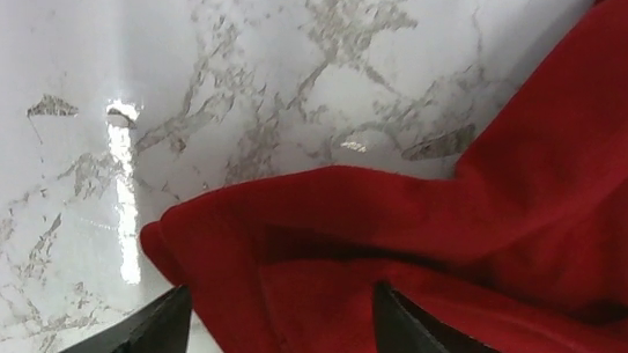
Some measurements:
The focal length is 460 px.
[request] If the photo were rotated a quarter turn clockwise, would the cloth at pixel (523,250) end up nearer the top or bottom?
[reply] Bottom.
[request] Which half of the picture would contain the part of the cloth at pixel (523,250), right or left, after a flip that keeps the left and right edges where they are?
[reply] Right.
